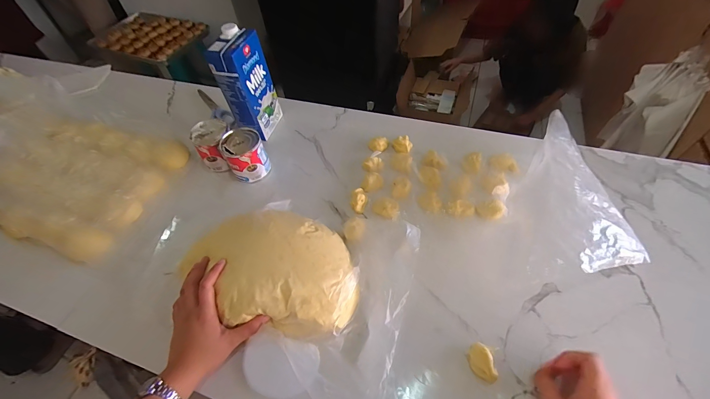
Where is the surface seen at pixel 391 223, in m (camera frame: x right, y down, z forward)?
(0.058, 0.039, 0.504)

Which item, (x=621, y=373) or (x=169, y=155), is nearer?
(x=621, y=373)

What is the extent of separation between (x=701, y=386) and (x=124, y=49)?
1932 mm

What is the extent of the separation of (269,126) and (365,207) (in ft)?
0.937

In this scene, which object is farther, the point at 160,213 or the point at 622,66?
the point at 622,66

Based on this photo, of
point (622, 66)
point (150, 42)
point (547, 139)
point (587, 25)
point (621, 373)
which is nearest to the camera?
point (621, 373)

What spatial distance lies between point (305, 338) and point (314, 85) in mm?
1297

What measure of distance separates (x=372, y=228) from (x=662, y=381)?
407mm

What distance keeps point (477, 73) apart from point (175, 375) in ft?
6.926

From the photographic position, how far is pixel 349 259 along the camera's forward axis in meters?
0.473

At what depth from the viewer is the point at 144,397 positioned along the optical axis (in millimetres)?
346

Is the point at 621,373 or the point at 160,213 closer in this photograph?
the point at 621,373

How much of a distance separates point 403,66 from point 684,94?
1101 mm

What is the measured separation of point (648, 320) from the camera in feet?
1.380

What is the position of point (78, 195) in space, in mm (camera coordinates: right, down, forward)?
(-491, -8, 556)

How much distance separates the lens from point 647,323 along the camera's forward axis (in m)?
0.418

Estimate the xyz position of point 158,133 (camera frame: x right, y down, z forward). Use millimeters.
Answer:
(-408, -137, 650)

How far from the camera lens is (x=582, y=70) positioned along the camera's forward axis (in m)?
1.768

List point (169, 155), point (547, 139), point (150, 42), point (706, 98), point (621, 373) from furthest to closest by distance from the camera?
point (150, 42)
point (706, 98)
point (169, 155)
point (547, 139)
point (621, 373)

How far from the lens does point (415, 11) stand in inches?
73.60

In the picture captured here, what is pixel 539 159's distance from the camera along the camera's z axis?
521 millimetres

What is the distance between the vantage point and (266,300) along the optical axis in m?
0.413

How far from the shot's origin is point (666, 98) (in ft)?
3.228
